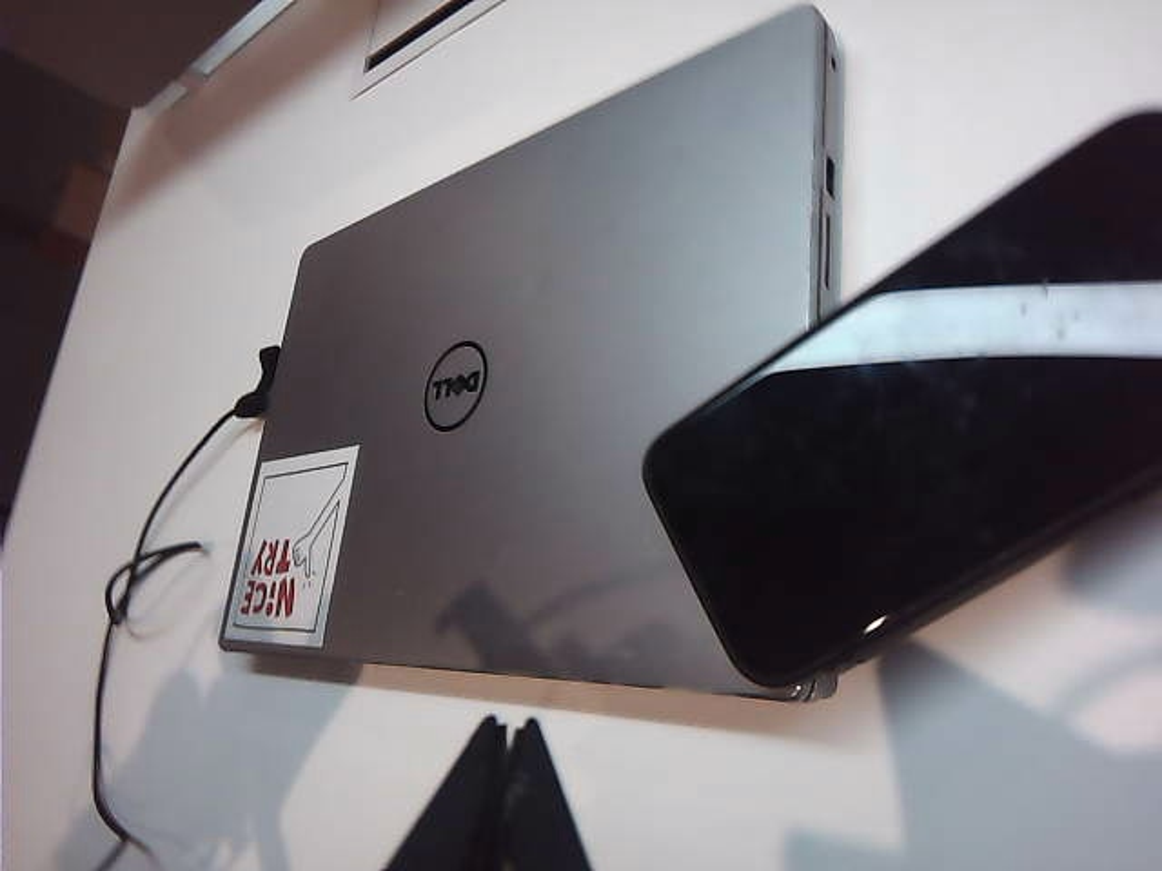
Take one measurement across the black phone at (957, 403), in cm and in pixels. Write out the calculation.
True span ≈ 8.0 cm
Endpoints: (878, 286), (1053, 544)
Apparent span = √((1053 − 878)² + (544 − 286)²) = 312 px
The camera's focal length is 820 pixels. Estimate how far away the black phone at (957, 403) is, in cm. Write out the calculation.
Distance = focal length × true span / apparent span = 820 × 8.0 / 312 = 21.0 cm
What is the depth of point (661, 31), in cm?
35.7
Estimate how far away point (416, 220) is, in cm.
40.8
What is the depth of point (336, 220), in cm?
51.4
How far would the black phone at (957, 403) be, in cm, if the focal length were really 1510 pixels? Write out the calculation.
Distance = focal length × true span / apparent span = 1510 × 8.0 / 312 = 38.7 cm
